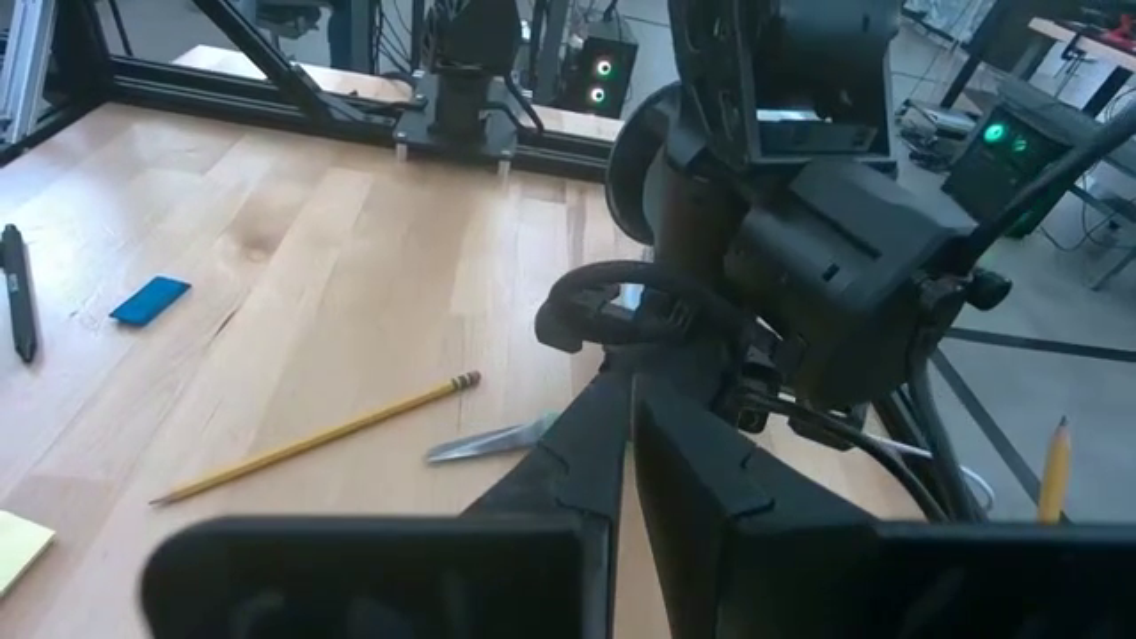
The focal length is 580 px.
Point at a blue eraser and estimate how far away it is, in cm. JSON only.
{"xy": [160, 293], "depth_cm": 38.6}
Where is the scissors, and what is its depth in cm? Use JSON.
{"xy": [515, 437], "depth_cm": 35.7}
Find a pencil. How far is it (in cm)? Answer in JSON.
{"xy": [467, 380], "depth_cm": 38.0}
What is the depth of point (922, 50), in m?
4.08
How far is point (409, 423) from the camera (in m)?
0.35
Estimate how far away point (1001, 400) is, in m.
1.78
